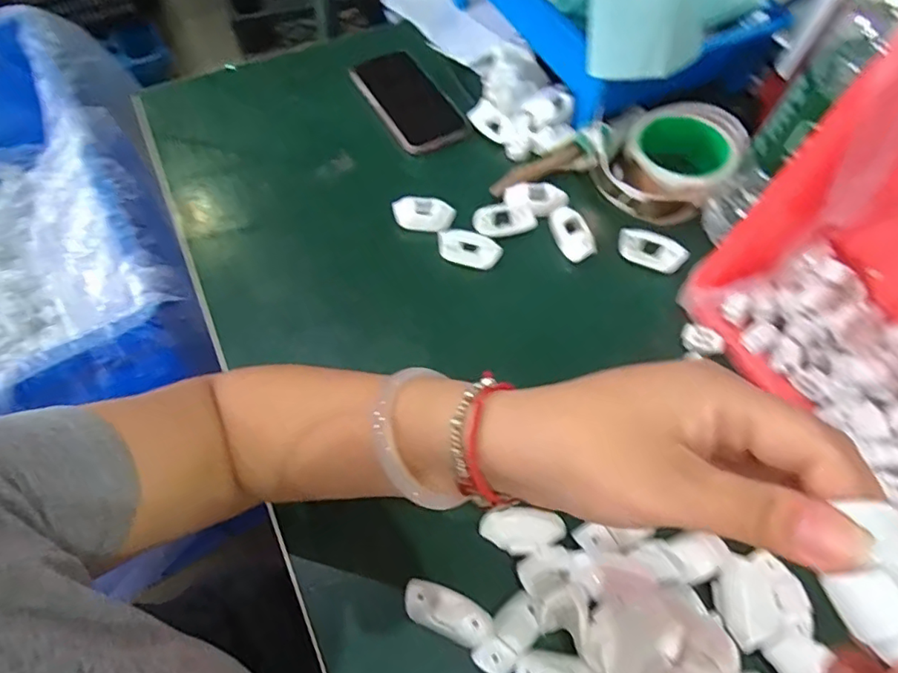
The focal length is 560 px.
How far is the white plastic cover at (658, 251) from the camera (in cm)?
49.2
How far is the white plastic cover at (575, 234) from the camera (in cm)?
49.8
